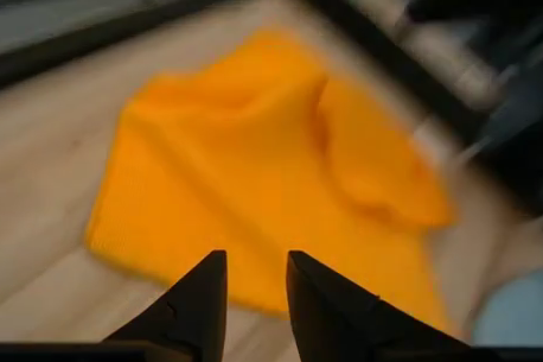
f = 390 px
**How far are the pincers' tips from the orange-yellow towel at [267, 165] in centimeters?**
22.8

